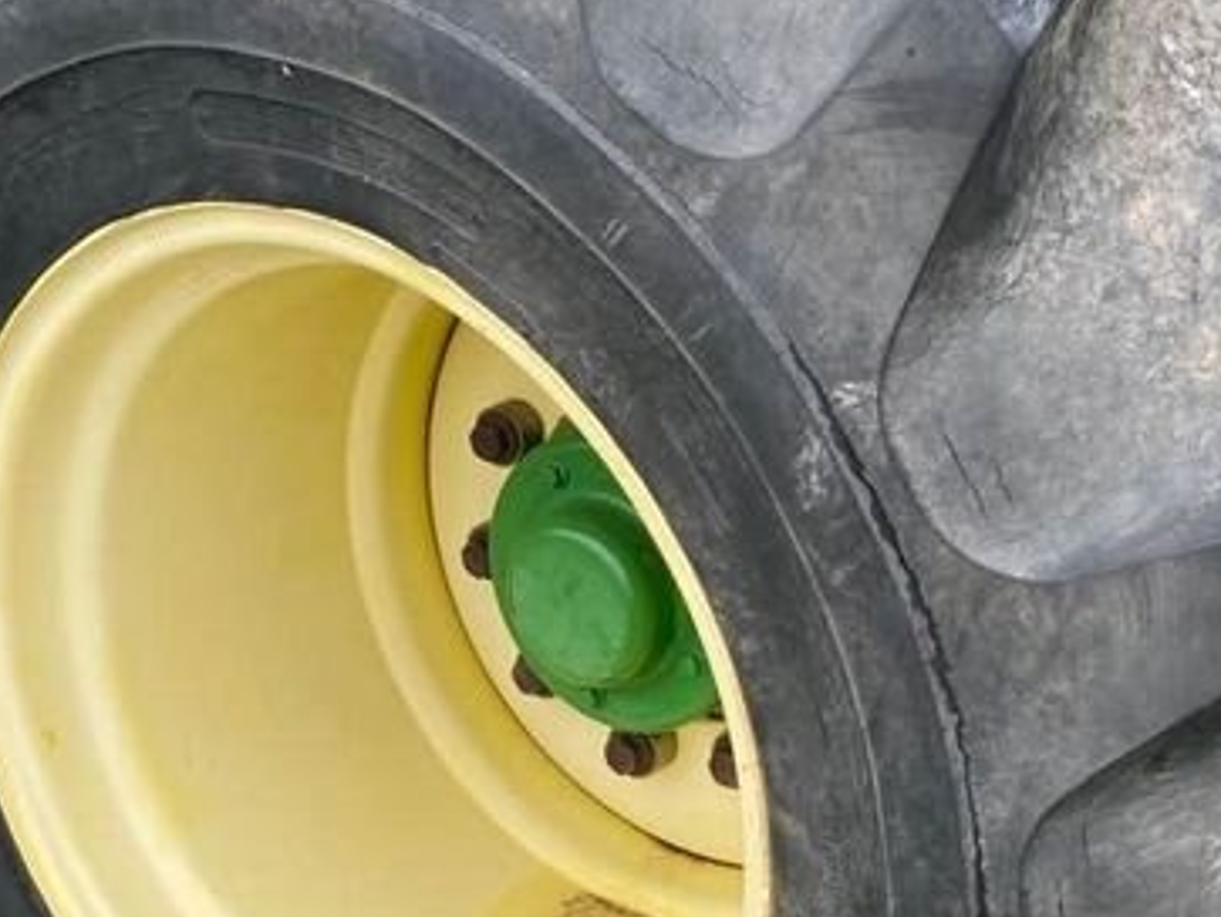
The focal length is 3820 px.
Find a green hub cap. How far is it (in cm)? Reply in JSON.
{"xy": [595, 595], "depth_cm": 251.2}
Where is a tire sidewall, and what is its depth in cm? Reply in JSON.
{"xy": [747, 527], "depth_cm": 210.7}
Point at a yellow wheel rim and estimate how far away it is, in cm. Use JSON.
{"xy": [342, 733], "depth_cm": 280.5}
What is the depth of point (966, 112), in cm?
200.8
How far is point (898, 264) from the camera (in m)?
2.033
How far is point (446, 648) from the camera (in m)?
2.876
